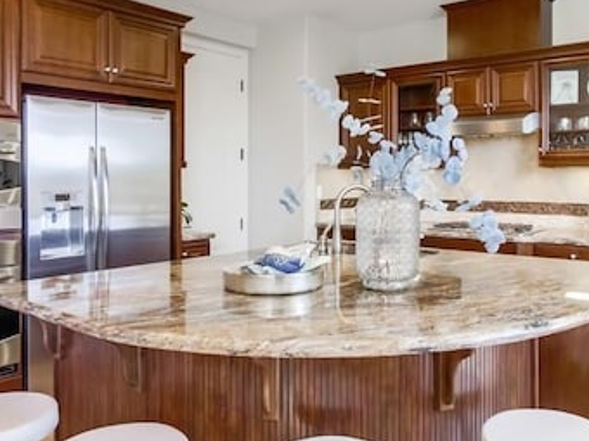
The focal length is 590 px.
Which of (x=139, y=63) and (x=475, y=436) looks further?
(x=139, y=63)

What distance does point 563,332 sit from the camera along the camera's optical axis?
183 cm

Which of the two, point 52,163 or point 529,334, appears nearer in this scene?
point 529,334

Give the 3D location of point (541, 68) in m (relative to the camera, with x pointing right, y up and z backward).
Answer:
(1.73, 1.07, -3.96)

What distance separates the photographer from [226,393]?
1.65 m

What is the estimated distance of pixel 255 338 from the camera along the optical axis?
1.28 m

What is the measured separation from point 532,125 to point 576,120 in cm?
224

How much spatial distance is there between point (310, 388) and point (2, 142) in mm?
2417

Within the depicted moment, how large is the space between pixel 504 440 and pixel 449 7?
149 inches

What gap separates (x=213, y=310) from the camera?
1.56 meters

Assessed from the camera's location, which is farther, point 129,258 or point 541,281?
point 129,258

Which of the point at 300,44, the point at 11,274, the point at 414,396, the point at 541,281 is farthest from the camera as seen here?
the point at 300,44

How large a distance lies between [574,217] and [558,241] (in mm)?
676

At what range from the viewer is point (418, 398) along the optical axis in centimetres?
161

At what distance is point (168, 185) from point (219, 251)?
1.32 meters

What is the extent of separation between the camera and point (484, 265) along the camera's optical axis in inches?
91.5

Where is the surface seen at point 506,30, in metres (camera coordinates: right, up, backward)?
(1.55, 1.39, -4.15)

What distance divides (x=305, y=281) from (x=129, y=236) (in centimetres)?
222

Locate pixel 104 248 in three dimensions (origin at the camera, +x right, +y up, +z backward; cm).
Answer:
(-112, -16, -365)

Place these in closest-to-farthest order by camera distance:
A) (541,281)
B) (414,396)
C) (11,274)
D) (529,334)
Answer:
(529,334) → (414,396) → (541,281) → (11,274)

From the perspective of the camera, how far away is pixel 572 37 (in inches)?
161

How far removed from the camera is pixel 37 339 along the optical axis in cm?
336

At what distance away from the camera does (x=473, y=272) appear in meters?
2.16
